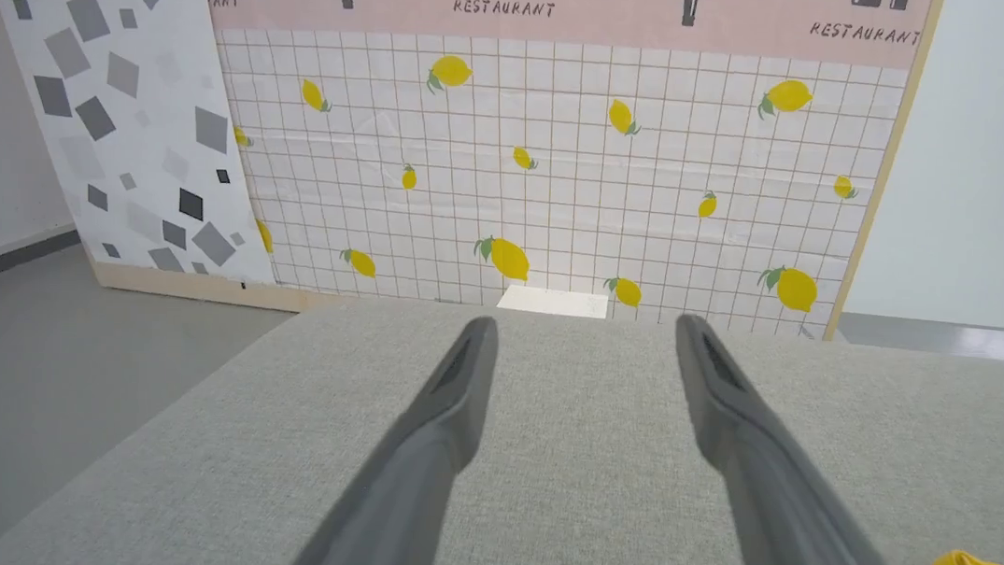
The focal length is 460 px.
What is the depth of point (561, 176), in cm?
87.6
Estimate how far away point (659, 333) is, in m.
0.434
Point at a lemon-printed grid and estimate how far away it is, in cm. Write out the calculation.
Pixel: (596, 211)
Edges: (243, 154), (866, 203)
Span in pixels = √((866 − 243)² + (203 − 154)²) = 625 px
Physical span ≈ 123.6 cm
Depth = focal length × physical span ÷ span in pixels = 460 × 123.6 ÷ 625 = 91.0 cm
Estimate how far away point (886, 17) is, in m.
0.696
